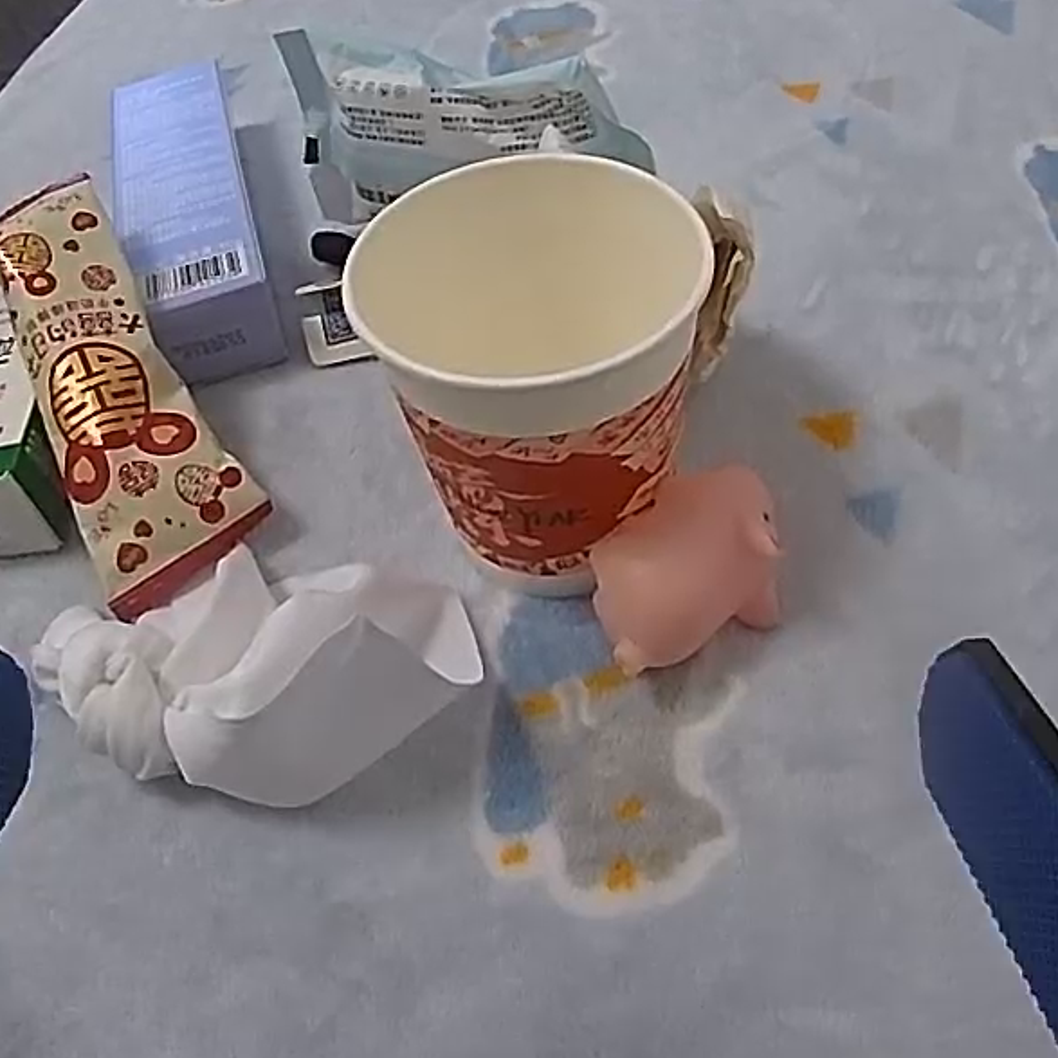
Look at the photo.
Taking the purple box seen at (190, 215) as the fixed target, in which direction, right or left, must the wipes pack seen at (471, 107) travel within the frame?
left
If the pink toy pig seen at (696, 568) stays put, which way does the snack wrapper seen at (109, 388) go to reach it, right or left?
right
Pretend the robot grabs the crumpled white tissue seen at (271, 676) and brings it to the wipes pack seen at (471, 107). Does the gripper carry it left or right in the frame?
right
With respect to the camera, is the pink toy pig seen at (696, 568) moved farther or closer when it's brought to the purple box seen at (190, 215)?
farther
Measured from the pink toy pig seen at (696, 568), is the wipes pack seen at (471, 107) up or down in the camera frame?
up
